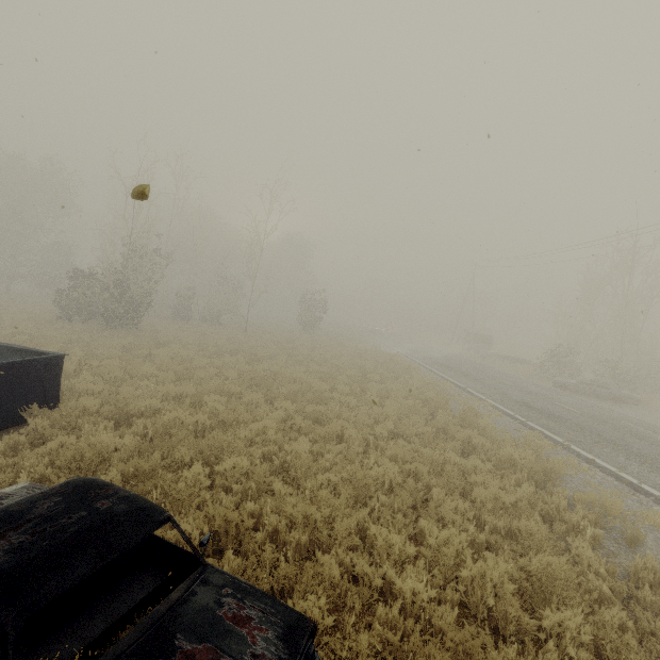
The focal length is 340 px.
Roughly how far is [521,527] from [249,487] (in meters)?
4.66

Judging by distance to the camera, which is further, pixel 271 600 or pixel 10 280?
pixel 10 280

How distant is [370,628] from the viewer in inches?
153

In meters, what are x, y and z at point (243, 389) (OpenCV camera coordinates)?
(-2.92, 2.02, 11.54)

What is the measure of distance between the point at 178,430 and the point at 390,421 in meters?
5.44

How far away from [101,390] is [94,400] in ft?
3.88

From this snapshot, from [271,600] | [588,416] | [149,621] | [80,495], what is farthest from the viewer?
[588,416]

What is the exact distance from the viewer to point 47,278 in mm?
33819

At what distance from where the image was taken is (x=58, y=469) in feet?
18.6

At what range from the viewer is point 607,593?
14.5 ft

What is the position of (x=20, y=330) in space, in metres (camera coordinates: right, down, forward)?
(-13.75, 0.05, 15.28)

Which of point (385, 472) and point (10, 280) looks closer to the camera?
point (385, 472)

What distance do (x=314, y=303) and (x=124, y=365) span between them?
2301 cm

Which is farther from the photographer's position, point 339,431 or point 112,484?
point 339,431

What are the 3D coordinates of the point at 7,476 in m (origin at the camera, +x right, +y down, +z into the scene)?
(-5.25, 2.40, 5.60)

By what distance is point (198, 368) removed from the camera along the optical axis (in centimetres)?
1333

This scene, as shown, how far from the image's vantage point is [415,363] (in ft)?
81.9

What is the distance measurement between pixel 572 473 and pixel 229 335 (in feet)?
70.1

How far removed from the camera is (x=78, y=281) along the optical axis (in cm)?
2158

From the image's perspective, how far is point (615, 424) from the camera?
13.3 metres

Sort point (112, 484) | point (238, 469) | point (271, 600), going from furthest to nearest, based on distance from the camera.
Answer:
1. point (238, 469)
2. point (112, 484)
3. point (271, 600)

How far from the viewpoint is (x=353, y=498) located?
594 cm
